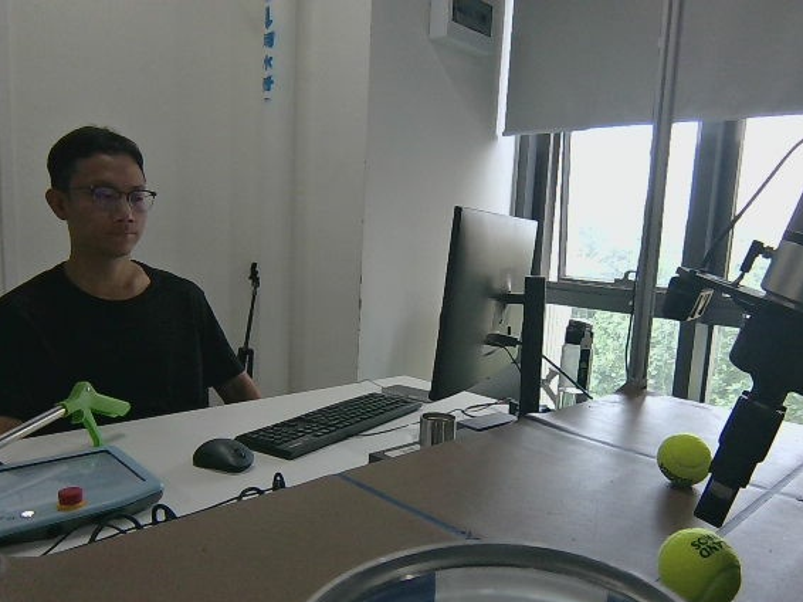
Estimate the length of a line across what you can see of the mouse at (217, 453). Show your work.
Real span: about 9.7 cm
Opposite edges: (196, 449), (253, 460)
Span in pixels = sqrt((253 - 196)^2 + (460 - 449)^2) = 58 px
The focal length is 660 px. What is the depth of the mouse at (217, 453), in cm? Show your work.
Depth = focal length * real span / span in pixels = 660 * 9.7 / 58 = 110.4 cm
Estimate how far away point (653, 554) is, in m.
0.662
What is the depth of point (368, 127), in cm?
235.4
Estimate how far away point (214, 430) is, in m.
1.298
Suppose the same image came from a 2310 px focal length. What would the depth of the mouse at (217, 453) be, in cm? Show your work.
Depth = focal length * real span / span in pixels = 2310 * 9.7 / 58 = 386.3 cm
